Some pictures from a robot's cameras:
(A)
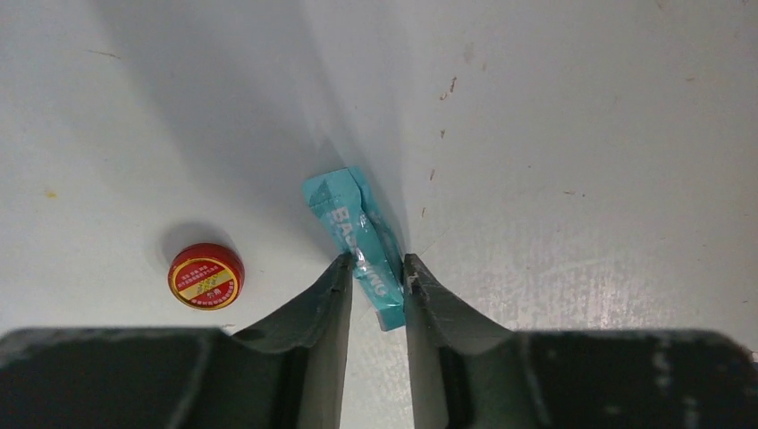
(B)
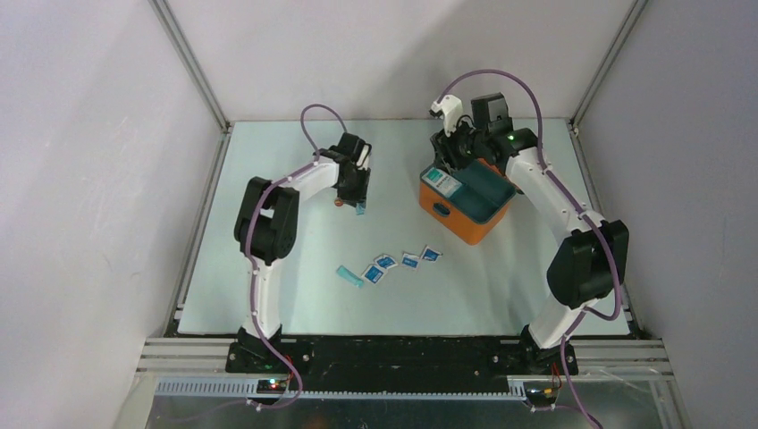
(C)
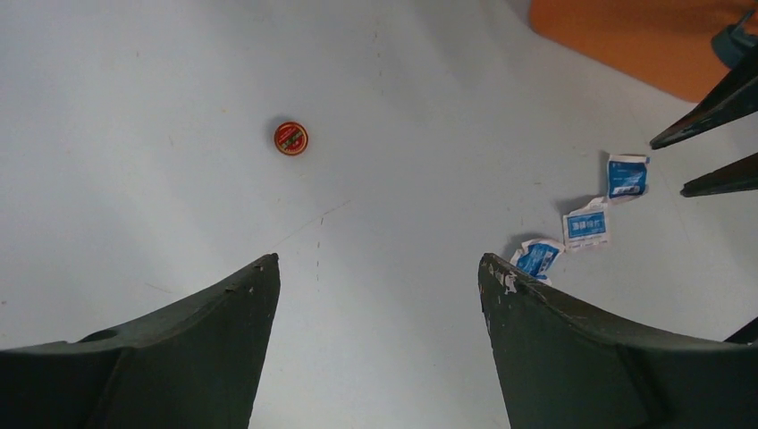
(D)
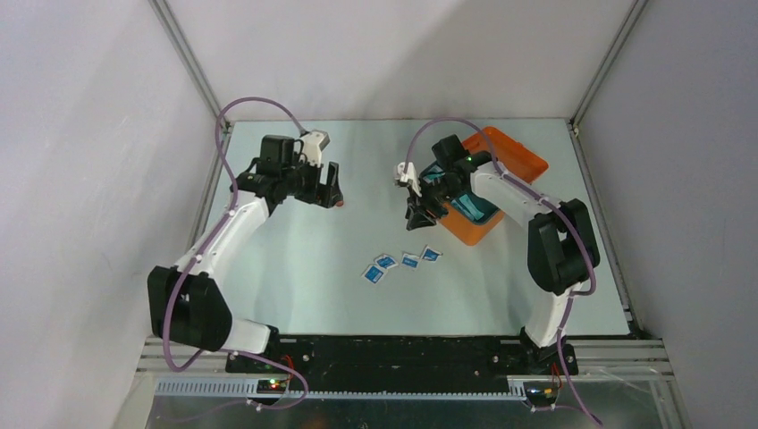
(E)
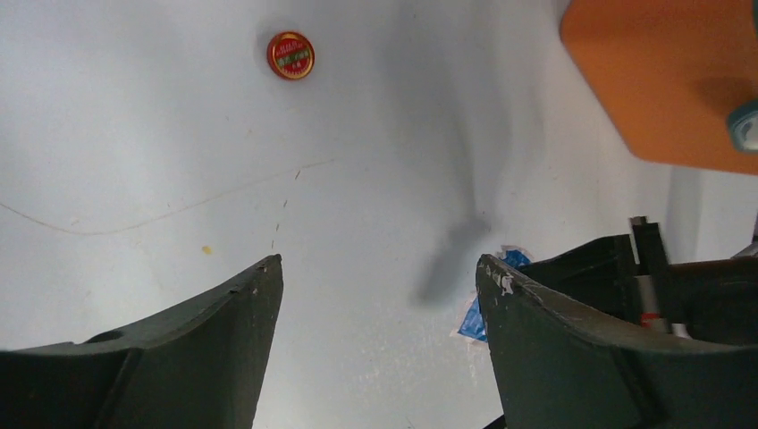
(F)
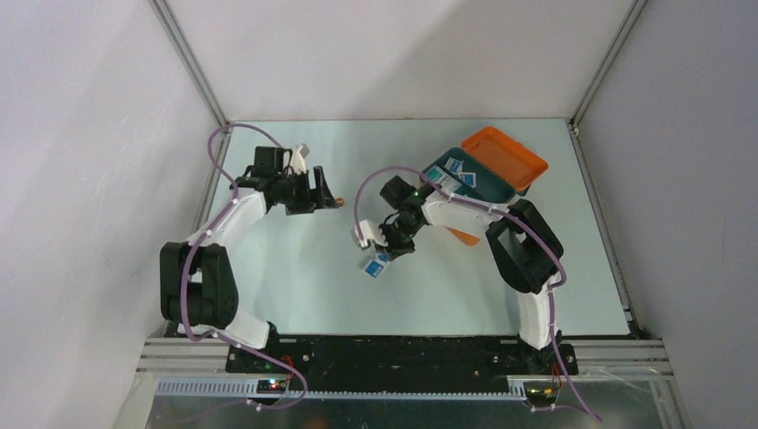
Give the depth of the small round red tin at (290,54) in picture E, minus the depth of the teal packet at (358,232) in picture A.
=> 7.5 centimetres
